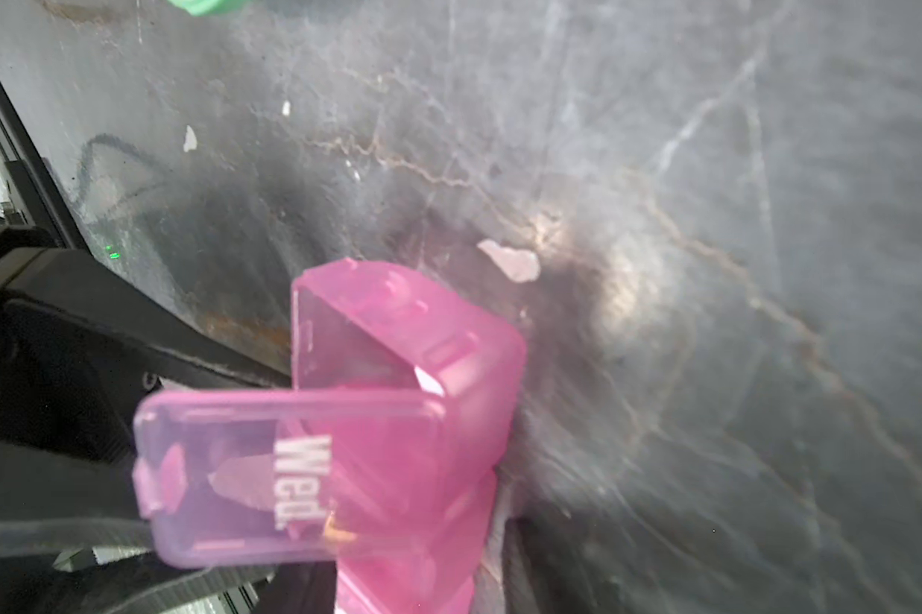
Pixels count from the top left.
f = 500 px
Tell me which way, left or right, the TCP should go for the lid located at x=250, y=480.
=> left
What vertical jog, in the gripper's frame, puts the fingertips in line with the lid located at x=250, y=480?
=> up by 2.6 cm
